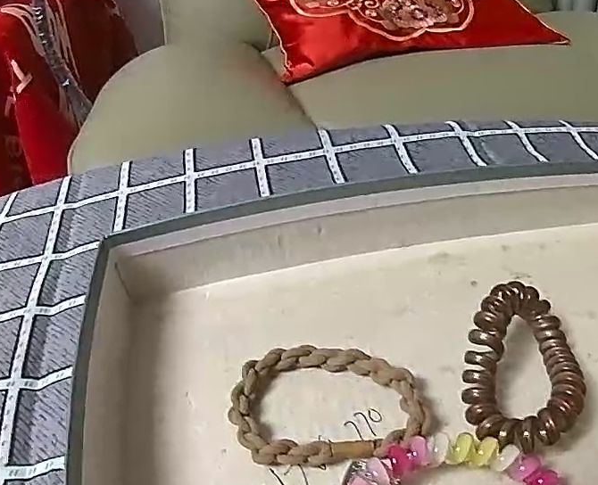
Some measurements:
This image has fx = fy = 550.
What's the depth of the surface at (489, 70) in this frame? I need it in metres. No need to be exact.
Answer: 0.64 m.
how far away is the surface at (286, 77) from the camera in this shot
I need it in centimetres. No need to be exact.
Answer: It's 73 cm away.
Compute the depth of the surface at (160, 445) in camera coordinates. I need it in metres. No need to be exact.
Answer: It's roughly 0.16 m from the lens.
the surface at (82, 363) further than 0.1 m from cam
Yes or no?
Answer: Yes.
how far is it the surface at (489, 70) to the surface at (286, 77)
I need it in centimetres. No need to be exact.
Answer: Estimated: 26 cm.
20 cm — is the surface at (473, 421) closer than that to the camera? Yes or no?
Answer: Yes.
